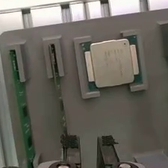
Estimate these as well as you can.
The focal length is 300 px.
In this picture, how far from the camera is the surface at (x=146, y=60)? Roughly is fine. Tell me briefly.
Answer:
Close to 12 in.
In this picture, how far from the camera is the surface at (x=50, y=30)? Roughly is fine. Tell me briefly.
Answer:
Close to 11 in.
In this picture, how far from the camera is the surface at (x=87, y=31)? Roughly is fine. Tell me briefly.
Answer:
Close to 11 in.
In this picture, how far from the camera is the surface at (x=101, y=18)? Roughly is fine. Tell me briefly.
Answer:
Close to 11 in.
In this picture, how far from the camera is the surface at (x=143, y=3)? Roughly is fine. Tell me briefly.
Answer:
Close to 12 in.
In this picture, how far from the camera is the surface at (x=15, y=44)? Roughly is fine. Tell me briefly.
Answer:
Close to 11 in.
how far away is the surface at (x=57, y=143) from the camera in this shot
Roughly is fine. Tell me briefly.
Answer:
Roughly 12 in from the viewpoint.
